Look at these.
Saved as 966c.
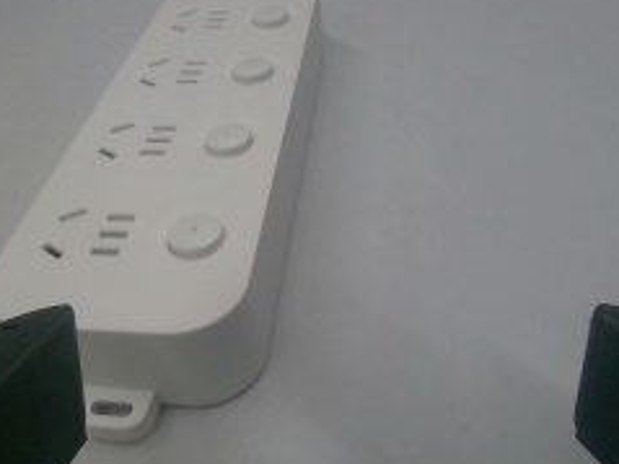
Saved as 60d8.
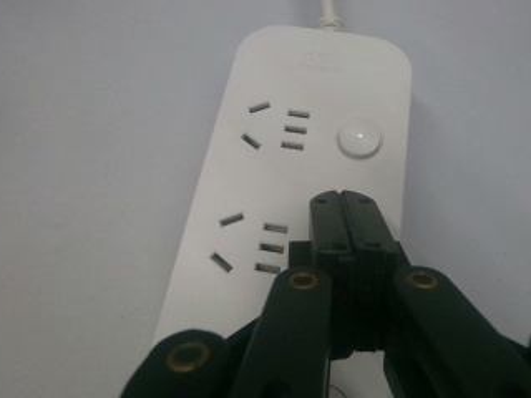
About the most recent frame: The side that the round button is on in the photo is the right.
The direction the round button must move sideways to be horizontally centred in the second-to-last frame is right.
